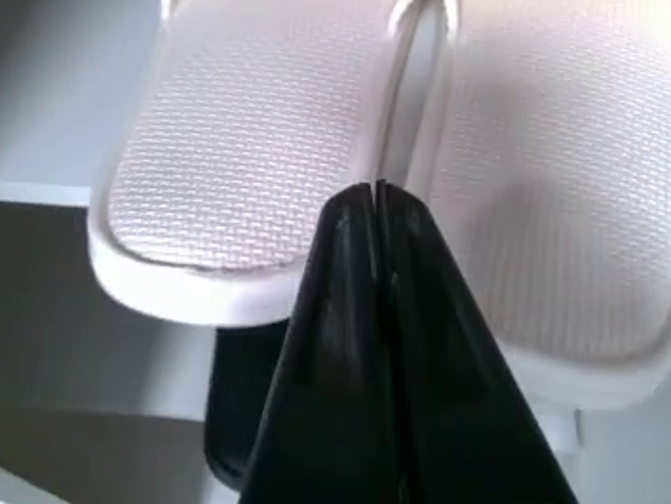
* **the surface at (x=143, y=238) distance from lens:** 17 centimetres
* **the white slippers at (x=487, y=145) observed depth:** 18 centimetres
* **depth reading for the surface at (x=601, y=229):** 17 centimetres
* **the white slippers at (x=487, y=145) to the surface at (x=306, y=77) dist:** 6 centimetres
* **camera-to-surface at (x=259, y=120) distance:** 18 centimetres
